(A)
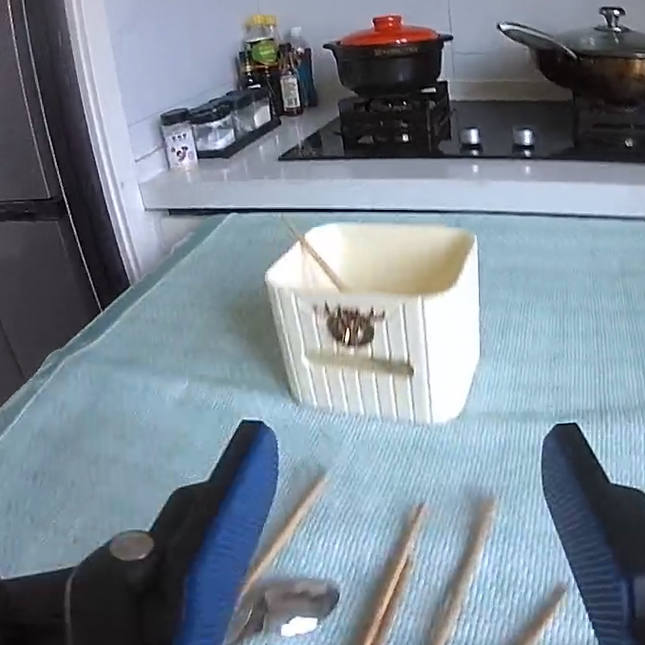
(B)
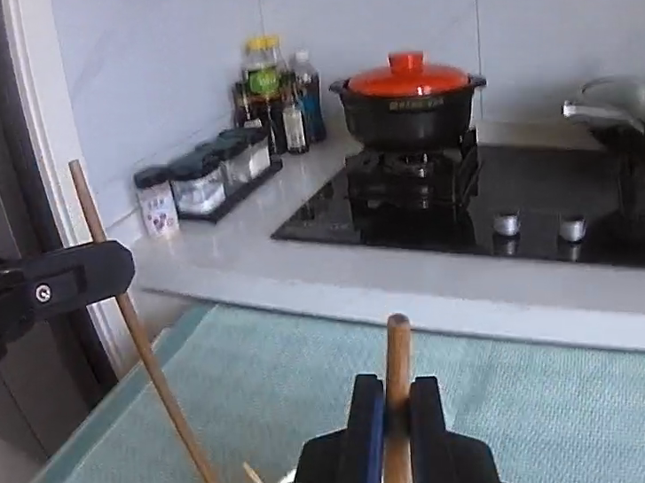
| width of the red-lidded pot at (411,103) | 20 cm. |
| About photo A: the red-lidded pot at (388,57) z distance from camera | 102 cm. |
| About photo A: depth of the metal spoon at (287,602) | 34 cm. |
